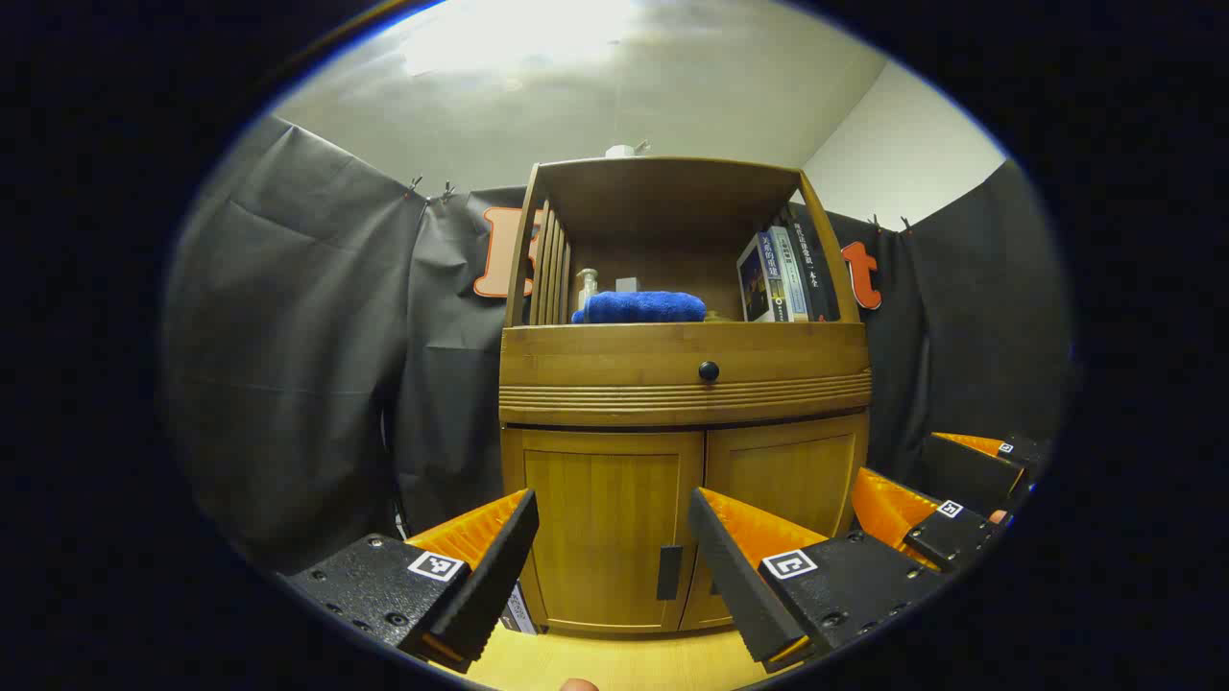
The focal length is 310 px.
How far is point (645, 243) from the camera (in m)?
0.835
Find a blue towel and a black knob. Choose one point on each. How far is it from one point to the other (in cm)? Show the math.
Blue towel: at (641, 307), depth ≈ 41.5 cm
Black knob: at (709, 370), depth ≈ 35.0 cm
Difference in the image plane ≈ 12.0 cm
Depth difference = 41.5 - 35.0 = 6.5 cm
Straight-line distance = √(difference in the image plane² + depth difference²) = √(12.0² + 6.5²) = 13.6 cm
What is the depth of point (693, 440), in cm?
36.0
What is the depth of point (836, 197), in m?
1.335
